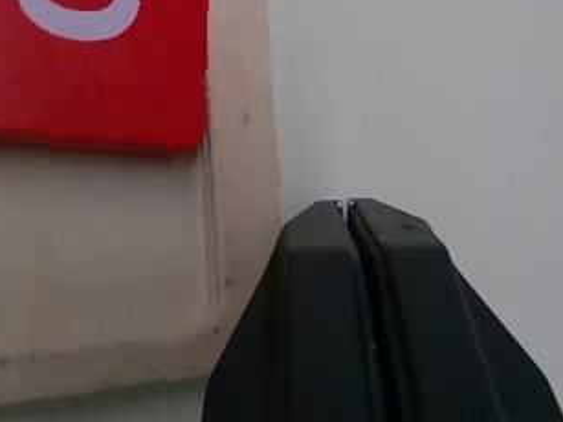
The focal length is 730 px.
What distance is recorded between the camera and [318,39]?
0.116 metres

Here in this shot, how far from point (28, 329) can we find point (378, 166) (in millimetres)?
60

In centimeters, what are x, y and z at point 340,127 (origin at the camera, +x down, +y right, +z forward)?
(-1.4, 0.9, 11.7)

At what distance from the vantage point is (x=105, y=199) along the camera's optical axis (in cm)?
9.8

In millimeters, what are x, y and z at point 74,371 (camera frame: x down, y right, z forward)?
(21, -27, 96)

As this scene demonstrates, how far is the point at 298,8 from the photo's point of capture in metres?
0.114

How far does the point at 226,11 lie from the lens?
10.7 centimetres

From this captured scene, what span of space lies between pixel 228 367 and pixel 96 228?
3.7 cm

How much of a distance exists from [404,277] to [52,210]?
4.8 centimetres

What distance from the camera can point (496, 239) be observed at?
0.431ft

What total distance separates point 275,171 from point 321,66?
19 mm

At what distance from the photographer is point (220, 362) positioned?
0.070 m

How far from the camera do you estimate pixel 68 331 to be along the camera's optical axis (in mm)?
96

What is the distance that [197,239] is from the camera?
0.340 ft

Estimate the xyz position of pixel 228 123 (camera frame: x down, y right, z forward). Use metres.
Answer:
(-0.013, -0.008, 0.106)

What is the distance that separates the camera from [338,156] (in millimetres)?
116

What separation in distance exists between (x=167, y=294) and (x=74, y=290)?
0.50 inches

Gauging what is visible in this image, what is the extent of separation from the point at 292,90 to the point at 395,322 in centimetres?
5.4
